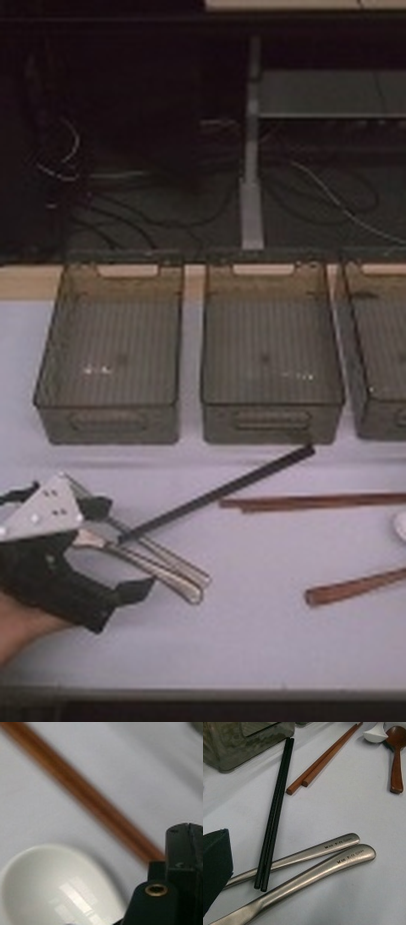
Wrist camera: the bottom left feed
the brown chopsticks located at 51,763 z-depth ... 170 millimeters
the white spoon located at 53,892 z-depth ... 126 millimeters
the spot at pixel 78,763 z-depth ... 167 millimeters
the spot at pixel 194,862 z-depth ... 73 millimeters
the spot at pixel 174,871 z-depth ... 71 millimeters
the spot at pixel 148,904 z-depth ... 61 millimeters
